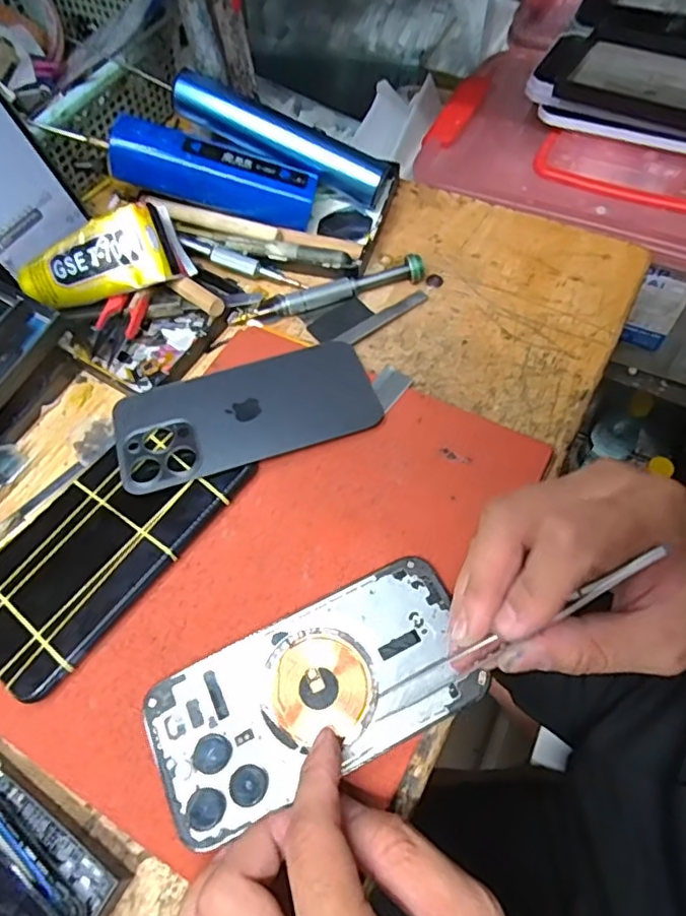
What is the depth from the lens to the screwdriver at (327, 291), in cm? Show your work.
Edge pixels: (229, 320), (424, 265)
True size parallel to the image plane ≈ 12.9 cm
Size in pixels = √((424 - 229)² + (320 - 265)²) = 203 px
Focal length ≈ 590 px
Depth = focal length · true size / size in pixels = 590 · 12.9 / 203 = 37.5 cm
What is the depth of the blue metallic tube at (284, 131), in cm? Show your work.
Edge pixels: (172, 83), (382, 187)
True size parallel to the image plane ≈ 16.2 cm
Size in pixels = √((382 - 172)² + (187 - 83)²) = 234 px
Depth = focal length · true size / size in pixels = 590 · 16.2 / 234 = 40.8 cm
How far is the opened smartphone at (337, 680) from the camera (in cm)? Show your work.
Edge pixels: (159, 773), (449, 612)
True size parallel to the image plane ≈ 14.7 cm
Size in pixels = √((449 - 159)² + (773 - 612)²) = 332 px
Depth = focal length · true size / size in pixels = 590 · 14.7 / 332 = 26.1 cm
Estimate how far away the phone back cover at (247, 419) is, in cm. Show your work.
Edge pixels: (116, 451), (369, 378)
True size parallel to the image plane ≈ 14.9 cm
Size in pixels = √((369 - 116)² + (451 - 378)²) = 263 px
Depth = focal length · true size / size in pixels = 590 · 14.9 / 263 = 33.4 cm
